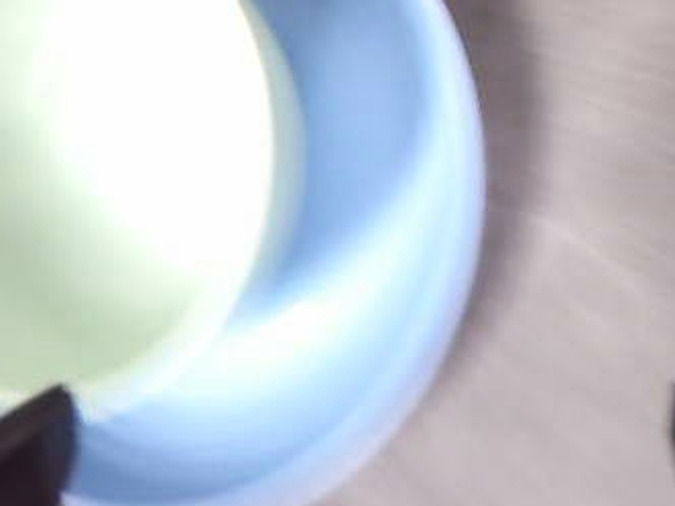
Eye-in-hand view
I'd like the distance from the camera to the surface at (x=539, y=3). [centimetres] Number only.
23.6
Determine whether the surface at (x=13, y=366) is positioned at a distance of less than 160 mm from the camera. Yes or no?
no
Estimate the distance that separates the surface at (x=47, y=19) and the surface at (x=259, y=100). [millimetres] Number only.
93
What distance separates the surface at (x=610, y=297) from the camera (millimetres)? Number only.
233
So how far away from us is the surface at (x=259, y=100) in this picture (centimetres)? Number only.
20.8
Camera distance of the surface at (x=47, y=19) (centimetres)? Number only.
26.5
